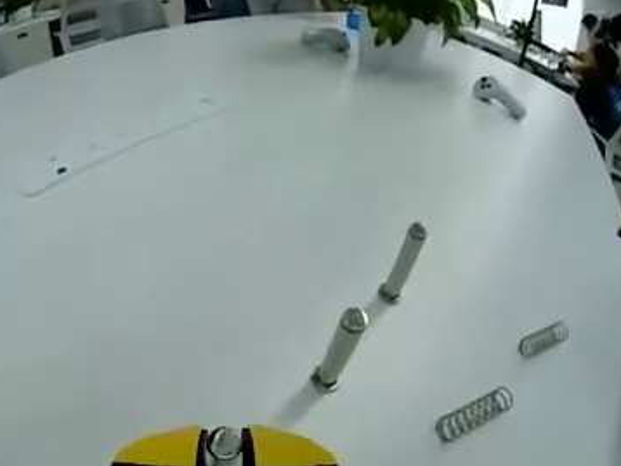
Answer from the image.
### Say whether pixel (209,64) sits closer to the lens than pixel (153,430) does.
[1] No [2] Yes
[1]

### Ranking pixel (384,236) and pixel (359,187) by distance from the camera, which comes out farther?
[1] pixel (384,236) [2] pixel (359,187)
[2]

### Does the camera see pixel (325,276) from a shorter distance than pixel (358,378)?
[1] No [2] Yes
[1]

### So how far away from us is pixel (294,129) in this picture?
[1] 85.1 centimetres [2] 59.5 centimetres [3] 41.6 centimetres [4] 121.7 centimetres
[3]

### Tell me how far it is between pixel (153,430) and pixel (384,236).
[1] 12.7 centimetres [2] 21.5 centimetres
[2]

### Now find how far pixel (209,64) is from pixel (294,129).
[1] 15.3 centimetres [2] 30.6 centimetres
[2]

